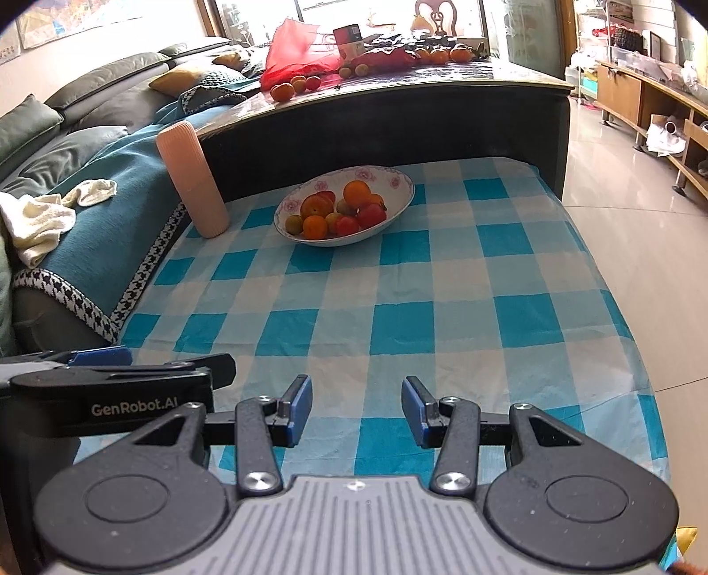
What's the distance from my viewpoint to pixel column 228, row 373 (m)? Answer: Roughly 0.18 meters
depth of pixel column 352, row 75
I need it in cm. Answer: Roughly 55 centimeters
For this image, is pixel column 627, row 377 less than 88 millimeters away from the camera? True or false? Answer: False
